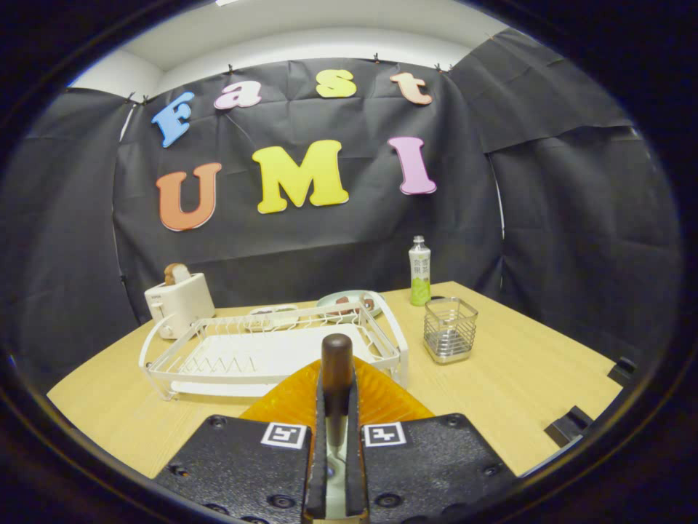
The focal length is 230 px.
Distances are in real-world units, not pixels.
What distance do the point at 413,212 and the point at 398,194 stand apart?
0.100 meters

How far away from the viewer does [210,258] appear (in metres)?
0.798

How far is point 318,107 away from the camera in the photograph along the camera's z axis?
2.554 ft

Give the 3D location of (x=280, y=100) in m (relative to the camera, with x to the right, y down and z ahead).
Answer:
(-0.286, -0.814, 0.747)

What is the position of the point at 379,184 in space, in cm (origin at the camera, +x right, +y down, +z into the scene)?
(12.1, -34.3, 85.7)

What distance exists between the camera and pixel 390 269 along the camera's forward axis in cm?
90.4

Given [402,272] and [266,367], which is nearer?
[266,367]

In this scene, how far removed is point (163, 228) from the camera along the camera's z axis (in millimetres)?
748

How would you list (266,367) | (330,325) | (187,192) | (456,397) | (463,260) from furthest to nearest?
1. (463,260)
2. (187,192)
3. (330,325)
4. (266,367)
5. (456,397)

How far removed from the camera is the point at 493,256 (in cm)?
94.2

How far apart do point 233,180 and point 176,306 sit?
0.586 m

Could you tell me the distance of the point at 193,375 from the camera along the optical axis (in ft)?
0.747

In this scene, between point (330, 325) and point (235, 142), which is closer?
point (330, 325)

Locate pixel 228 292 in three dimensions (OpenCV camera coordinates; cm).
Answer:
(-46.8, 13.3, 82.3)

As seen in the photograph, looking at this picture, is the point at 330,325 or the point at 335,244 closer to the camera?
the point at 330,325

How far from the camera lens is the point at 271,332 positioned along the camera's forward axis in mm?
508

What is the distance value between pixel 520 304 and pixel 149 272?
1.679 m

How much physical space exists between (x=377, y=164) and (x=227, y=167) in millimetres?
596

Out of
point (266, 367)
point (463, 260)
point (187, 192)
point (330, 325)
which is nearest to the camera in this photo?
point (266, 367)

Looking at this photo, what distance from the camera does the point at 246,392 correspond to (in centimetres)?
27.3

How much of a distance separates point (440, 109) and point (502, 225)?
0.708 m

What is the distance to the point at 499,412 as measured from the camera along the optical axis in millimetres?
186

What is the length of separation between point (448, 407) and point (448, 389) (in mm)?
43
